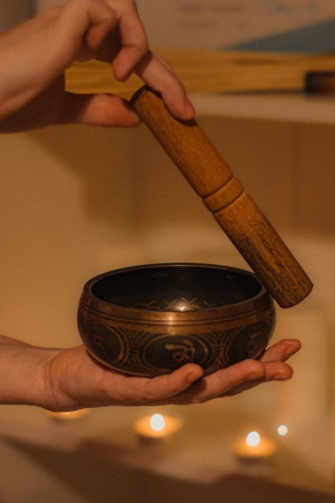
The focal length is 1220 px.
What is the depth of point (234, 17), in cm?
105.6
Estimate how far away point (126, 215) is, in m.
1.212
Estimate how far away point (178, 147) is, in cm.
73.7
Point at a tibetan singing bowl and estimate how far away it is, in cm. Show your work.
Location: (174, 317)
Edge pixels: (78, 320), (275, 314)
Size in pixels = sqrt((275 - 78)^2 + (320 - 314)^2) = 197 px
Real size ≈ 11.6 cm
Distance from the camera = focal length * real size / size in pixels = 1220 * 11.6 / 197 = 71.8 cm
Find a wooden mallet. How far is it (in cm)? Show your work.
Location: (225, 200)
Edge pixels: (141, 88), (301, 299)
Size in pixels = sqrt((301 - 141)^2 + (299 - 88)^2) = 265 px
Real size ≈ 16.2 cm
Distance from the camera = focal length * real size / size in pixels = 1220 * 16.2 / 265 = 74.6 cm
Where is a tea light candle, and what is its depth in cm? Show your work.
Location: (157, 426)
Edge pixels: (134, 428), (181, 424)
Size in pixels = sqrt((181 - 134)^2 + (428 - 424)^2) = 47 px
Real size ≈ 4.4 cm
Distance from the camera = focal length * real size / size in pixels = 1220 * 4.4 / 47 = 114.2 cm
